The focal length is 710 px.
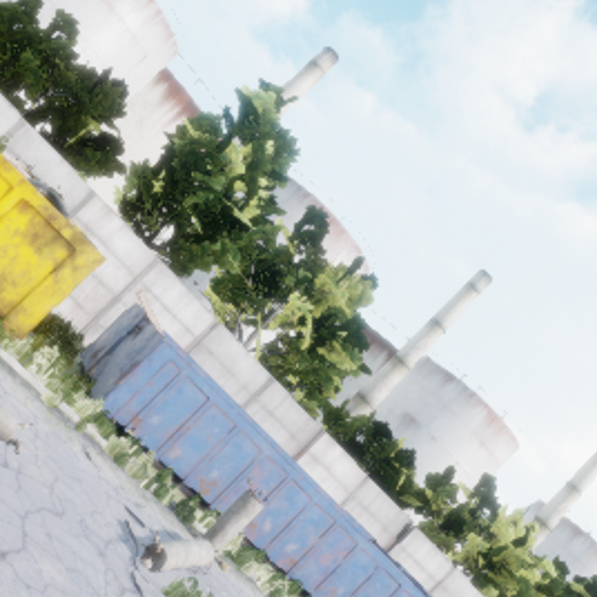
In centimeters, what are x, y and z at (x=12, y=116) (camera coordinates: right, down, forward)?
(-843, -533, 2030)

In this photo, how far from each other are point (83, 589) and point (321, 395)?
26.8 m

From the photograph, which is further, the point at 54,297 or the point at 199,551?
the point at 54,297

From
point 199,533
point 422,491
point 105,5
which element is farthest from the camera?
point 105,5

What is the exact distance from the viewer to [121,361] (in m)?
16.9

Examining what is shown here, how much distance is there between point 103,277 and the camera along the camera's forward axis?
22.2 m

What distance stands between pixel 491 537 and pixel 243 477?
21.8 meters

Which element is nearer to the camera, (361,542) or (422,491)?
(361,542)

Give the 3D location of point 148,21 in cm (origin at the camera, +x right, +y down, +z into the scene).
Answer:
(-1087, -1984, 4981)

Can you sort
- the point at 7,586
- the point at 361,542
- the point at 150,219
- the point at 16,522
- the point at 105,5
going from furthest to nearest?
the point at 105,5 → the point at 150,219 → the point at 361,542 → the point at 16,522 → the point at 7,586

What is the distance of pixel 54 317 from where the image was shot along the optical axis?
19.0 metres

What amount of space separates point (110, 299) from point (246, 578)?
10.4m

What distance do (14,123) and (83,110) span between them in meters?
5.49

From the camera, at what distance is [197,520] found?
51.3 feet

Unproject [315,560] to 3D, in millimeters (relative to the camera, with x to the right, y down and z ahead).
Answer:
(368, 6751, 18723)

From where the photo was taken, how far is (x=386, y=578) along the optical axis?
19.7 m

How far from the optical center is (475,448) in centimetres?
6661

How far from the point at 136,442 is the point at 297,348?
11.3 m

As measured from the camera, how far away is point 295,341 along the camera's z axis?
2627 centimetres

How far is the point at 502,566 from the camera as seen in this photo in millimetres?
32287

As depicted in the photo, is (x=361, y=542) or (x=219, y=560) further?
(x=361, y=542)

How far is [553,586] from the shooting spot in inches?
1523

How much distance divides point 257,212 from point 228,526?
13.9m
